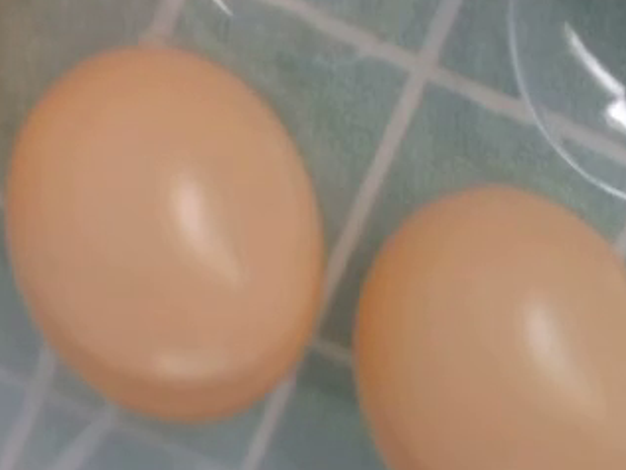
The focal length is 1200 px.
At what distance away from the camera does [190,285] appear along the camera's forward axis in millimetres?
166

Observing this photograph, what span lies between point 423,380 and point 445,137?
4.2 cm

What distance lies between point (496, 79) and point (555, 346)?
4.3cm

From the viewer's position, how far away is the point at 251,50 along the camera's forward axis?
0.189 metres

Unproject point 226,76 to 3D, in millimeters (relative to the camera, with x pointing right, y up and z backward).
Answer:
(-12, 23, -177)

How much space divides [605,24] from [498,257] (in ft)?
0.132

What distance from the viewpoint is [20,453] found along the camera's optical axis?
0.714ft

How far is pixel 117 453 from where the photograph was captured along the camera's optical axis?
0.699 feet

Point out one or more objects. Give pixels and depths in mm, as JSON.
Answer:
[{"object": "egg", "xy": [518, 368], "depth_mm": 163}]

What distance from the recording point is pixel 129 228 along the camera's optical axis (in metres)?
0.165

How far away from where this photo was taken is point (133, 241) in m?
0.167

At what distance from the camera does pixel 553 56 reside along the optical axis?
0.587 ft

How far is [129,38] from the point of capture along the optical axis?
0.194m

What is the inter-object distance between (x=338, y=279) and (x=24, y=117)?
57mm

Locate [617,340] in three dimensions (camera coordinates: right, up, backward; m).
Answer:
(0.042, -0.014, -0.163)
